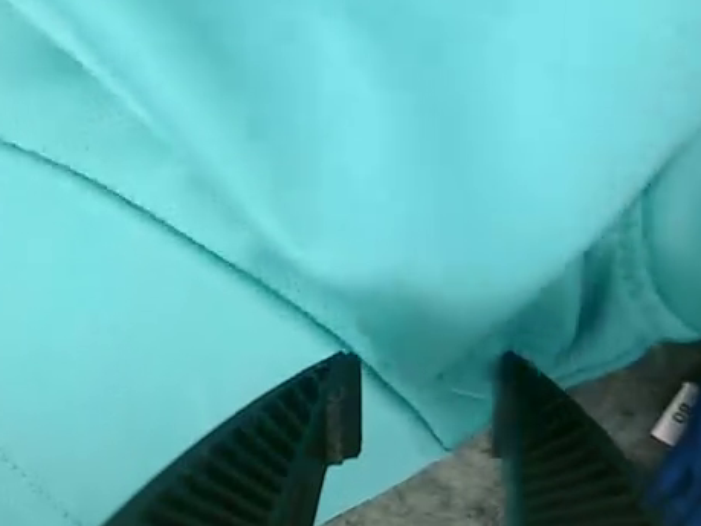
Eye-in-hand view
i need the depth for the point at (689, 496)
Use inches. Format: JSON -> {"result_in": 4.8}
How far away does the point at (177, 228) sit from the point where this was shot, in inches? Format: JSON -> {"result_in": 5.2}
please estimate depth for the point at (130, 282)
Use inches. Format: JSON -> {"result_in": 5.4}
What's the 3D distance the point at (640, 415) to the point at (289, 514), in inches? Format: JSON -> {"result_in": 3.4}
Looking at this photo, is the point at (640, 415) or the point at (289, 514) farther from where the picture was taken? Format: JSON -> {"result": "point at (640, 415)"}
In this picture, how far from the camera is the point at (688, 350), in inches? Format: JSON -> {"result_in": 5.4}
